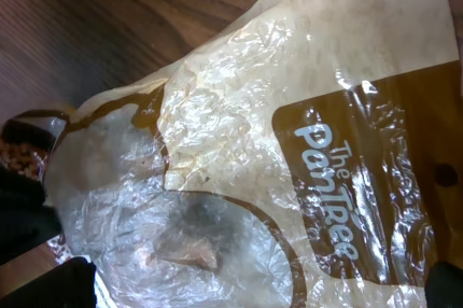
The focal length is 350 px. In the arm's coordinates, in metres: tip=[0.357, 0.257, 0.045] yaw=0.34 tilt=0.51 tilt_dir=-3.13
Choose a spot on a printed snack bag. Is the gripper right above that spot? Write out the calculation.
Printed snack bag: at (264, 182)
Spot straight below the gripper: (320, 218)
Gap right in the picture: about -0.022 m
Gap up in the picture: about 0.012 m
Picture right, in the arm's axes = (cos(yaw), sin(yaw)) = (cos(0.34), sin(0.34)) = (0.943, 0.333)
Picture up, in the arm's axes = (-sin(yaw), cos(yaw)) = (-0.333, 0.943)
Move = gap right * picture right + gap up * picture up = -0.022 * (0.943, 0.333) + 0.012 * (-0.333, 0.943) = (-0.025, 0.004) m
Goal = tip + move = (0.357, 0.257) + (-0.025, 0.004) = (0.332, 0.261) m
Length of the move = sqrt((-0.025)^2 + 0.004^2) = 0.025 m
Lined up (within 0.02 m)? 0.025 >= 0.02, so no
